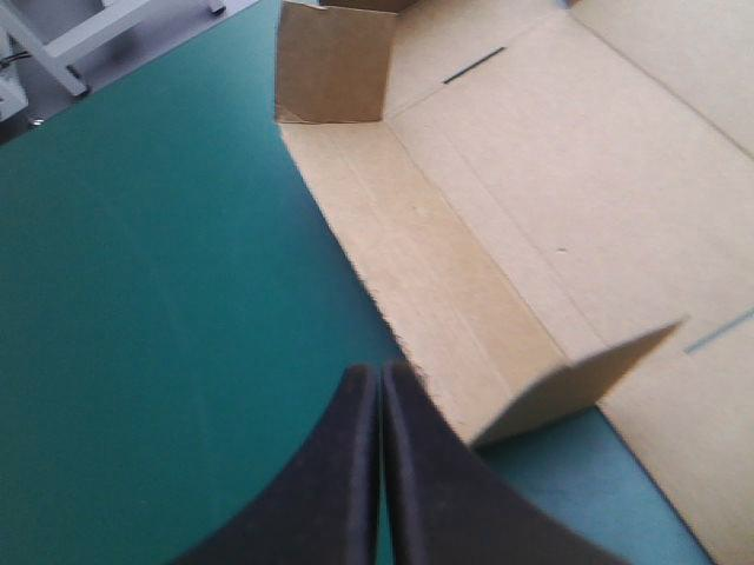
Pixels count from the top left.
Q: Find the left/right offset of the box at pixel 555,200 relative to the tips of the gripper. I need it in cm. A rough figure will do. Tell me briefly.
A: Roughly 13 centimetres to the right.
Q: What's the approach distance from the fingertips to the box at pixel 555,200 (cm)? A rough figure will do. Tell me briefly.
A: 30 centimetres along the approach axis.
